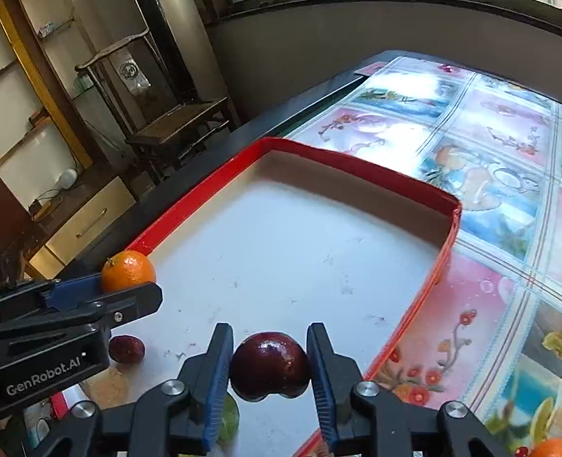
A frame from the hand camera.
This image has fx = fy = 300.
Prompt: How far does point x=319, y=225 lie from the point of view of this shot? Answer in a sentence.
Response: The distance between the lens and point x=319, y=225 is 0.23 meters.

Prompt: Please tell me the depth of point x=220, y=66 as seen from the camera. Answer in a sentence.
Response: From the viewpoint of this photo, point x=220, y=66 is 1.78 meters away.

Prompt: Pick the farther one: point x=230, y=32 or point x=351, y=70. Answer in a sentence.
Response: Ranking point x=230, y=32 and point x=351, y=70 by depth, the farther comes out as point x=230, y=32.

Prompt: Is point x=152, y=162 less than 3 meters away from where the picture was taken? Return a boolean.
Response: True

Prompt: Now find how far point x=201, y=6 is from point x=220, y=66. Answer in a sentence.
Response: From point x=220, y=66 to point x=201, y=6 it is 0.47 meters.

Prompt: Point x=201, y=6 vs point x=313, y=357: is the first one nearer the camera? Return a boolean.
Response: False

